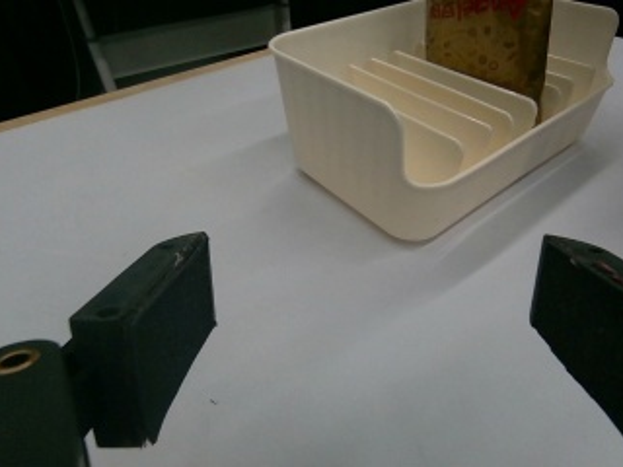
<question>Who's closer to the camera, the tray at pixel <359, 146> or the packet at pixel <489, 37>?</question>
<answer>the tray</answer>
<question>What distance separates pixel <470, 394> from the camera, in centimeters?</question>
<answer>roughly 18.6 cm</answer>
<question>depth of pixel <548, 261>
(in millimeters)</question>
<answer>roughly 90 mm</answer>
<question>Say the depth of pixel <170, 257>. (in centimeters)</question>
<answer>roughly 8.4 cm</answer>
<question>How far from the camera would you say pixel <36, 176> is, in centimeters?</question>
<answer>roughly 33.8 cm</answer>
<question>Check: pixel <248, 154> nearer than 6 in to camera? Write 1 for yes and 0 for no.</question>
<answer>0</answer>
